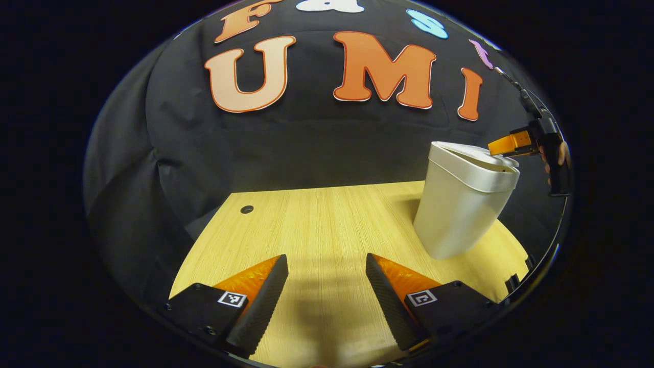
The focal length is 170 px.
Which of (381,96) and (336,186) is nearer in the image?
(381,96)

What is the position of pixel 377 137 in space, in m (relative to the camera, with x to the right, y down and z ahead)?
(0.180, -0.195, 0.526)

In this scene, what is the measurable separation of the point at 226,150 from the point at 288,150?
0.231 m

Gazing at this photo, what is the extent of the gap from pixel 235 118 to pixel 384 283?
57.4 centimetres

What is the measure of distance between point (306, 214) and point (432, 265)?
40.5 cm

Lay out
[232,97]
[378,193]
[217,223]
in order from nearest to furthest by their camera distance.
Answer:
[232,97]
[217,223]
[378,193]

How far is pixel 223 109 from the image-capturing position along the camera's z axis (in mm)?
395

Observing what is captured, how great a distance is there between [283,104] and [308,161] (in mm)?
236

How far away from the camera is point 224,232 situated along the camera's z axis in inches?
17.14

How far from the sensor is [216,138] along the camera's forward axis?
0.456 m

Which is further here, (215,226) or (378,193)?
(378,193)

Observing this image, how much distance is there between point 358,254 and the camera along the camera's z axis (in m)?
0.352

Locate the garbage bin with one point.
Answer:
(462, 204)

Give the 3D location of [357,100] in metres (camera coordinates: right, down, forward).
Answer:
(0.097, -0.302, 0.436)

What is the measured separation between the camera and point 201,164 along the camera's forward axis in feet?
1.620

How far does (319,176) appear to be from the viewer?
60.4 cm

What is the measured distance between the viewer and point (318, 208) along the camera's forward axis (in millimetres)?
545

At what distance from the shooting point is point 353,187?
646 mm
